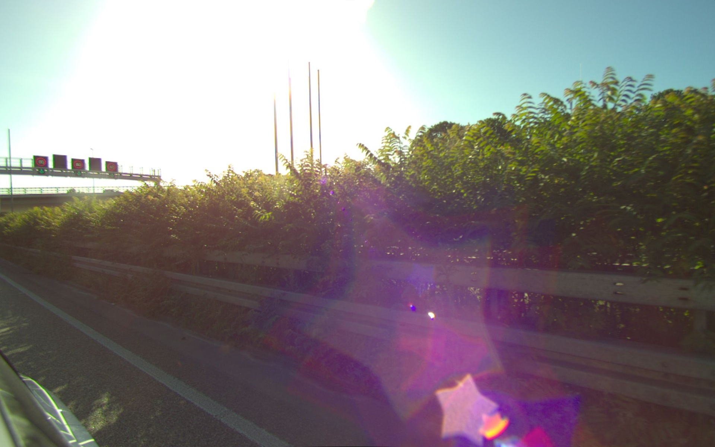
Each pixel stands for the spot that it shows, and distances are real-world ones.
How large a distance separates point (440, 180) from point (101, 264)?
27.5 feet

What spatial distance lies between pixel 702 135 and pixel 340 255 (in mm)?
3147

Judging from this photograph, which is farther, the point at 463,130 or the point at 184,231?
the point at 184,231

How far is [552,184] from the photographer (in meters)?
2.91

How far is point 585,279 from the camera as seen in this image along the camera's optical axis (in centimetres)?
258

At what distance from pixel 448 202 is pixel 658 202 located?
156cm

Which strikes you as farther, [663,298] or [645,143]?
[645,143]

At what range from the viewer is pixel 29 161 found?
42.8 meters

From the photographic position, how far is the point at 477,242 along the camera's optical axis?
3321 mm

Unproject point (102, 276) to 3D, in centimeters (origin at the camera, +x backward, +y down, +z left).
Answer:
(-932, 133, 626)

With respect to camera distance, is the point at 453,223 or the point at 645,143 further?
the point at 453,223

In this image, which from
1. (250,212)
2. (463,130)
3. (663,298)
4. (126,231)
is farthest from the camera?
(126,231)

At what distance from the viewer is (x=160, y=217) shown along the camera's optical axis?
7.80 m

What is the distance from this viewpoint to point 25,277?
1253cm

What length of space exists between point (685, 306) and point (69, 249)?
563 inches

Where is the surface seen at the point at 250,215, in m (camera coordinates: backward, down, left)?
(-5.48, -0.09, 1.49)

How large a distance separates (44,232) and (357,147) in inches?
591

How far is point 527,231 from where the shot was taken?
2.92m

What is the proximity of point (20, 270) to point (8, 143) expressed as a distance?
25016 millimetres

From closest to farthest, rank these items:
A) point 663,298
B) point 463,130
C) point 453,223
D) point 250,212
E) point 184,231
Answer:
point 663,298
point 453,223
point 463,130
point 250,212
point 184,231

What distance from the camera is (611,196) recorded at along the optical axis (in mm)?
2787

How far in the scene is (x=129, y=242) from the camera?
7.70 meters

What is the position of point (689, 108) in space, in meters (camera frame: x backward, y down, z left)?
(-3.52, -1.05, -3.19)
